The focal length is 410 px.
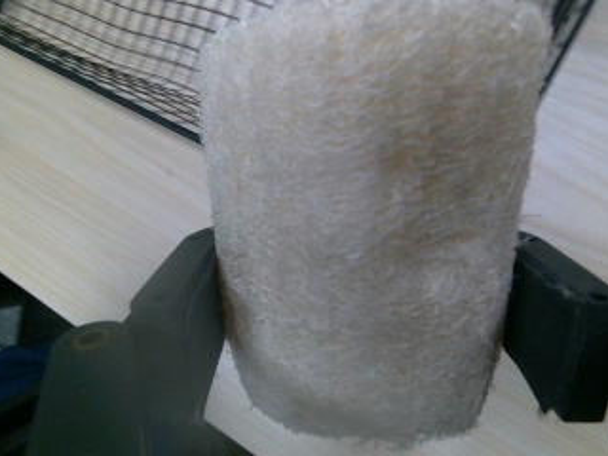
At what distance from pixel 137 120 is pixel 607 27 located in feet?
0.927

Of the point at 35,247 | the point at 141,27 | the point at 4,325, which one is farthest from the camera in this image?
the point at 4,325

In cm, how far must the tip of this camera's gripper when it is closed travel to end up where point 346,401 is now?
4.4

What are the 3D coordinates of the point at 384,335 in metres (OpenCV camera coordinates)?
(0.014, 0.018, 0.071)

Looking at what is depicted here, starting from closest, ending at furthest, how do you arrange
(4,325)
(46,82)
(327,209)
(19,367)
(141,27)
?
(327,209) → (141,27) → (46,82) → (19,367) → (4,325)

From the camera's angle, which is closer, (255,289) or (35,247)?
(255,289)

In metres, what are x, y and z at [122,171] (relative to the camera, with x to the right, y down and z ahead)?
(-0.130, -0.040, 0.302)

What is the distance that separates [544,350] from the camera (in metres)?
0.075

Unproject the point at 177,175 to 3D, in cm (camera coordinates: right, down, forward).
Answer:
(-8.6, -3.6, 28.7)

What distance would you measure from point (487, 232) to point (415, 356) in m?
0.025

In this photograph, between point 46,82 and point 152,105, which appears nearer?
point 152,105

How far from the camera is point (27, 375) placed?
409 millimetres

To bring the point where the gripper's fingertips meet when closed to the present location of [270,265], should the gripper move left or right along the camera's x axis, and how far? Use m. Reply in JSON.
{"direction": "left", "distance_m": 0.019}

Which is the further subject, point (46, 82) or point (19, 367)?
point (19, 367)

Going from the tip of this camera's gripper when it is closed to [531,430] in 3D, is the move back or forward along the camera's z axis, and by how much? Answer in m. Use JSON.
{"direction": "forward", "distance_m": 0.116}

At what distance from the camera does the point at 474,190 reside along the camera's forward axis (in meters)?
0.062

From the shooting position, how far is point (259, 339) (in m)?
0.080

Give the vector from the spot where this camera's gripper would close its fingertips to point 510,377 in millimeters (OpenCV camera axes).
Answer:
(104, 78, 117)

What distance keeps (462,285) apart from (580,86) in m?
0.193

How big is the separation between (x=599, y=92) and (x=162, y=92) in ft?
0.846

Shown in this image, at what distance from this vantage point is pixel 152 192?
295mm

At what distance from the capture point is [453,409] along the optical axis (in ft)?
0.259

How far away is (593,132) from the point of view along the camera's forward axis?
20.2 centimetres

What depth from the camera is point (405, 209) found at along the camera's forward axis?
0.061 m

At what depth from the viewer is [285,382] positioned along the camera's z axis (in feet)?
0.262

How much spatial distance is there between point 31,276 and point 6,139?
11.2cm

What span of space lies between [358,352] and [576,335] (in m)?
0.037
